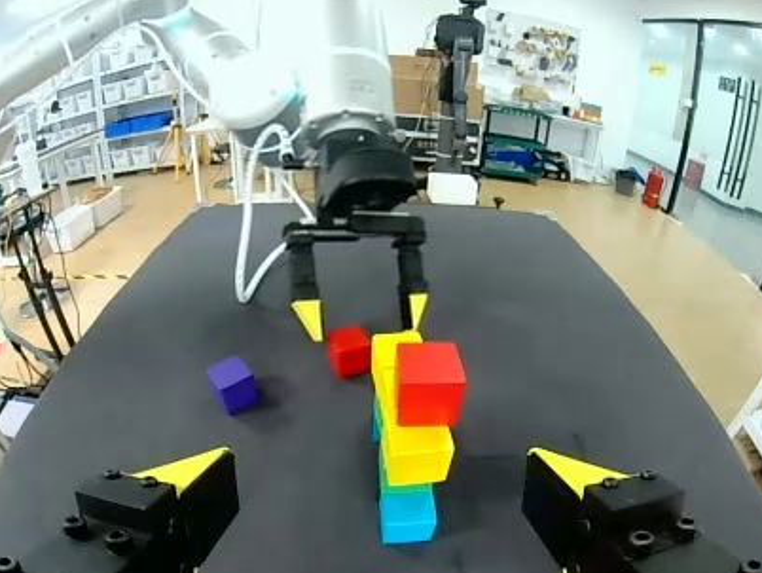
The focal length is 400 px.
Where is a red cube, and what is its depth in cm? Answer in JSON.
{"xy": [431, 380], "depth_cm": 17.9}
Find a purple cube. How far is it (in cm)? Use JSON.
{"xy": [234, 380], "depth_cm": 28.9}
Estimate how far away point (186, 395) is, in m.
0.308
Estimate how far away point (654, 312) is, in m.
1.902
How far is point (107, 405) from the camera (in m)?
0.284
